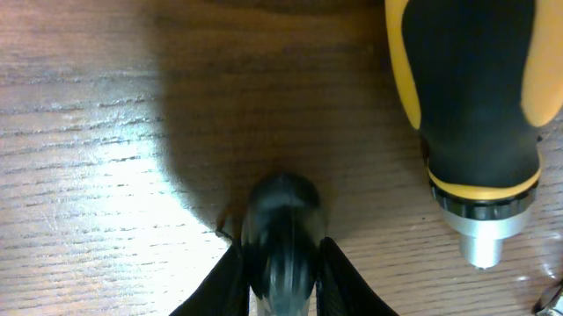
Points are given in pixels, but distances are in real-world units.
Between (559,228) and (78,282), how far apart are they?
0.180 m

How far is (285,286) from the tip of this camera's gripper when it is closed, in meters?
0.017

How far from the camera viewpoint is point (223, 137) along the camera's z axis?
0.253 feet

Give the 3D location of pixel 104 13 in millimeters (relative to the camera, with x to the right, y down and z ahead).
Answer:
(-38, -31, 61)

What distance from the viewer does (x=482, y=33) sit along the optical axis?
0.144 feet

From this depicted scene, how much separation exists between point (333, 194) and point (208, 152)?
0.134 ft

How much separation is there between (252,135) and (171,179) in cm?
2.7

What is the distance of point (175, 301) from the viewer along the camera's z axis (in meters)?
0.105

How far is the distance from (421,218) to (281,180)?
0.181 feet

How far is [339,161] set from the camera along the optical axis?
0.085 metres

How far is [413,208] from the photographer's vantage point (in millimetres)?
98

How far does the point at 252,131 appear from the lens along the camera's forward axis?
7.7 centimetres

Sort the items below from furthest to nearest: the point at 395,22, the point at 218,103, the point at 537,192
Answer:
the point at 537,192, the point at 218,103, the point at 395,22

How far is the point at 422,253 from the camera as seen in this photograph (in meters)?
0.109

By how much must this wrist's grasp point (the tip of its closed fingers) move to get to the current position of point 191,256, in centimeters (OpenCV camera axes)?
(-2.9, -0.1, 0.1)

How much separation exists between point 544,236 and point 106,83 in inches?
6.39

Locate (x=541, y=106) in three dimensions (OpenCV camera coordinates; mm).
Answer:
(46, -9, 49)

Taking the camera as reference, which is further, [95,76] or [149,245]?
[149,245]

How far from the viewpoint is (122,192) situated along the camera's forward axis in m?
0.081

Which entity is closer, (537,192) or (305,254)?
(305,254)

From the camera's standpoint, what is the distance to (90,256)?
0.297ft

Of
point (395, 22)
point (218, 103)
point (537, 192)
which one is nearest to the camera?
point (395, 22)

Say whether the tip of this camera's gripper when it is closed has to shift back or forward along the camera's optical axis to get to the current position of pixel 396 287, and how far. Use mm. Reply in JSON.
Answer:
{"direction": "forward", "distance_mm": 22}

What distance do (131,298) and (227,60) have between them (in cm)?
9.0

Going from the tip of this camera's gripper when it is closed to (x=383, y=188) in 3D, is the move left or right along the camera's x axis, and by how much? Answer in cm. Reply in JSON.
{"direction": "right", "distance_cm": 3.4}

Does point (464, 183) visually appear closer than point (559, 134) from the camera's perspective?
Yes

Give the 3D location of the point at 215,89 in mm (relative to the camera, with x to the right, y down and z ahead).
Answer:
(-16, -17, 71)
